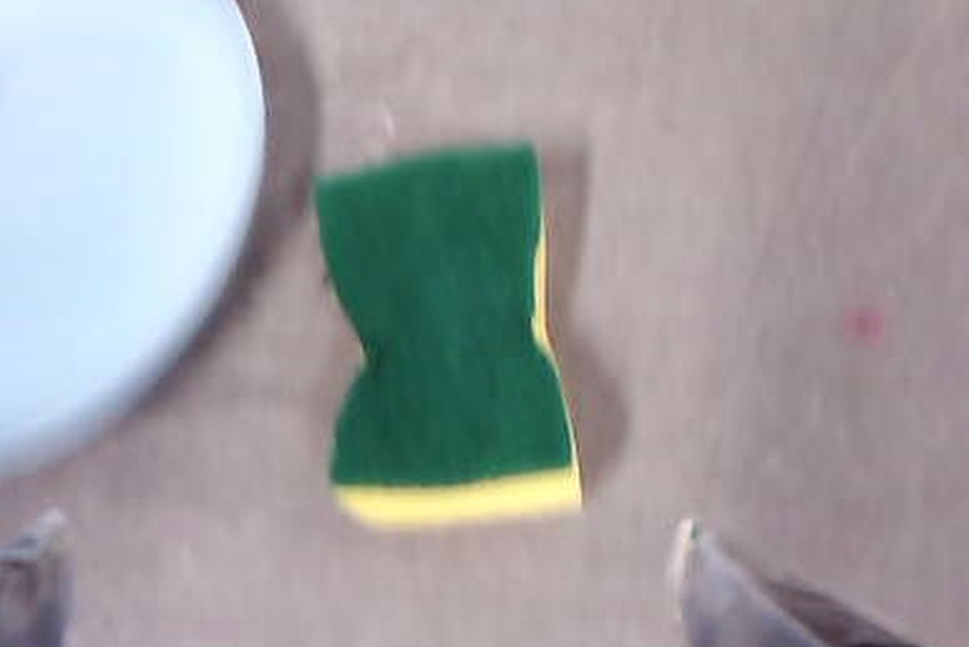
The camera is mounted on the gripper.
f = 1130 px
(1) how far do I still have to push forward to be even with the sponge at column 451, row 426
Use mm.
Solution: 157 mm.
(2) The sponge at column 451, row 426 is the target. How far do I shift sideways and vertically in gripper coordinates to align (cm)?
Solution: Right by 2.0 cm / down by 6.0 cm.
